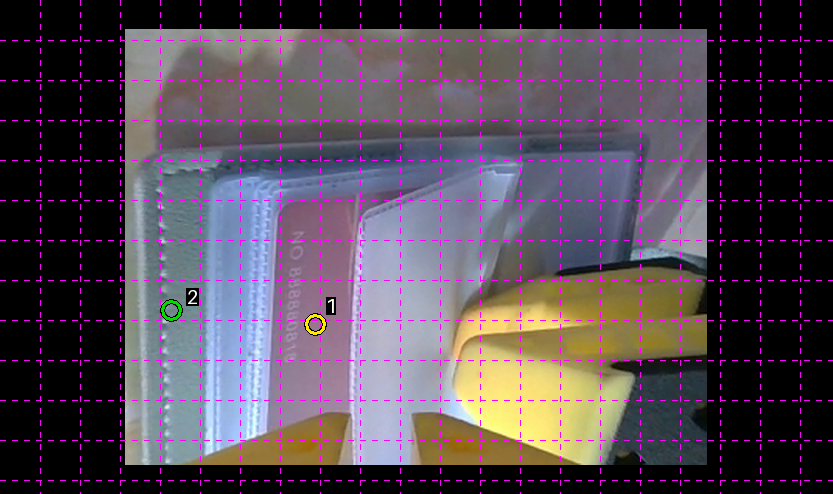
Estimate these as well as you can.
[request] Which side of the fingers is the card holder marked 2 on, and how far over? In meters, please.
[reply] left 0.039 m
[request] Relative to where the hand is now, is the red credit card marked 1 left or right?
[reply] left
